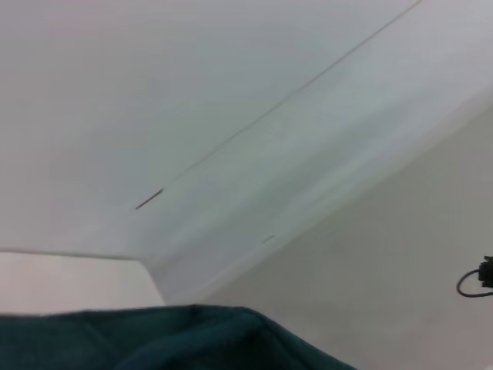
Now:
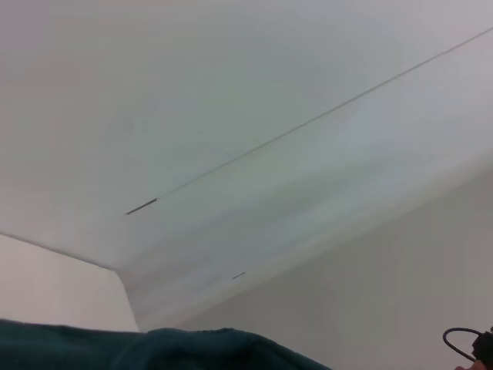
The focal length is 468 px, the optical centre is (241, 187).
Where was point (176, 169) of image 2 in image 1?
[174, 160]
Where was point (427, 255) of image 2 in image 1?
[455, 189]
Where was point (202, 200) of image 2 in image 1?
[208, 182]
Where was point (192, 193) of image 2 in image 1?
[197, 178]
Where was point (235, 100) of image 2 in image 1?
[217, 85]
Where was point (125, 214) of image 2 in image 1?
[134, 210]
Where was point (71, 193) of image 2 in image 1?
[73, 203]
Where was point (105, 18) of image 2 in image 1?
[55, 37]
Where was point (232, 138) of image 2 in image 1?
[224, 120]
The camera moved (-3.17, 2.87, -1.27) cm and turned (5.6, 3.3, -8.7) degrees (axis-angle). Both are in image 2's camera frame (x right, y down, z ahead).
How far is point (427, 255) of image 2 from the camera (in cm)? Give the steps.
Match in image 1: (455, 189)
Lens distortion: small
Corrected for the turn = (455, 189) rotated by (-5.6, -3.3, 8.7) degrees = (419, 264)
Disparity in y = 264 - 255 = 9 px, too small to triangulate
Depth by eye ≈ 151.7 cm
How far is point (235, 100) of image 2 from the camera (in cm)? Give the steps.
Match in image 1: (217, 85)
Lens distortion: small
Corrected for the turn = (217, 85) rotated by (-5.6, -3.3, 8.7) degrees = (203, 127)
Disparity in x = 203 - 235 = -32 px
Pixels from centre = 203 - 241 = -38 px
Depth = (focal length · move right - pixels from centre · move ahead) / disparity = (468 · (-3.17) - (-38) · (-1.27)) / (-32) = (-1483.56 - 48.26) / (-32) = -1531.82 / (-32) = 47.9 cm
